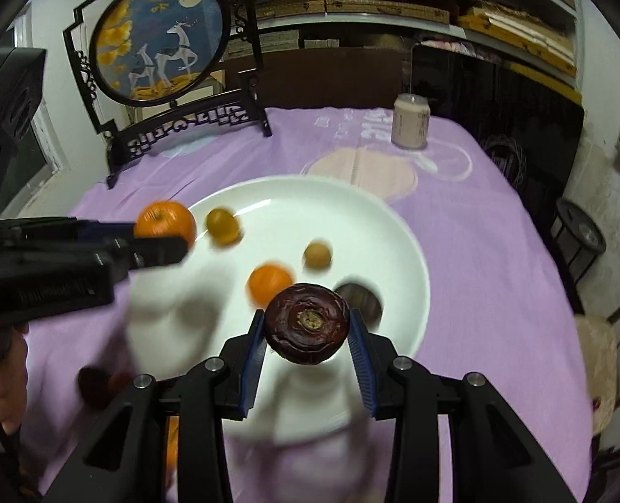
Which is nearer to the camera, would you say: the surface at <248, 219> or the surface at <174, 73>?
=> the surface at <248, 219>
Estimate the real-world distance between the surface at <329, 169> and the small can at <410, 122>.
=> Best guess: 0.166 m.
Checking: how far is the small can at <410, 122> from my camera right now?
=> Depth: 0.352 m.
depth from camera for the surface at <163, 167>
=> 0.427 m from the camera.
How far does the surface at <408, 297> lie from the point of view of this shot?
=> Depth: 0.178 m.
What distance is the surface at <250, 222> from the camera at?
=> 0.269 m.
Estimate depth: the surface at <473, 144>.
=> 0.394 m or so.
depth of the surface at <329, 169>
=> Roughly 0.348 m.
